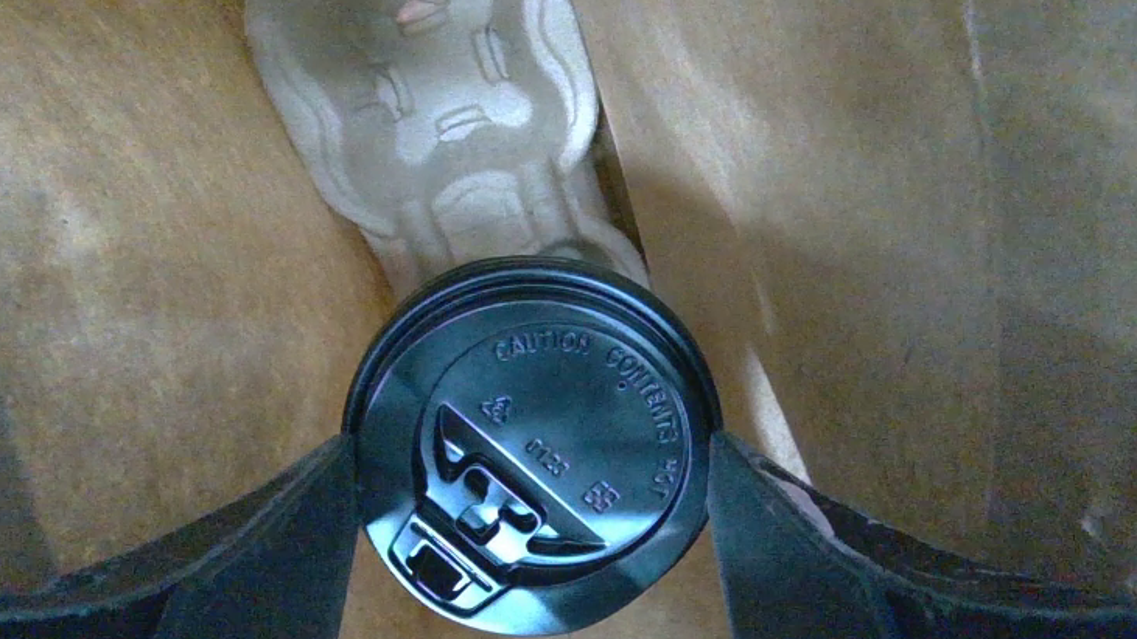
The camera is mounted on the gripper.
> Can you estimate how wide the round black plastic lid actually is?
about 71 mm
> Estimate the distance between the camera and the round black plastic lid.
about 138 mm
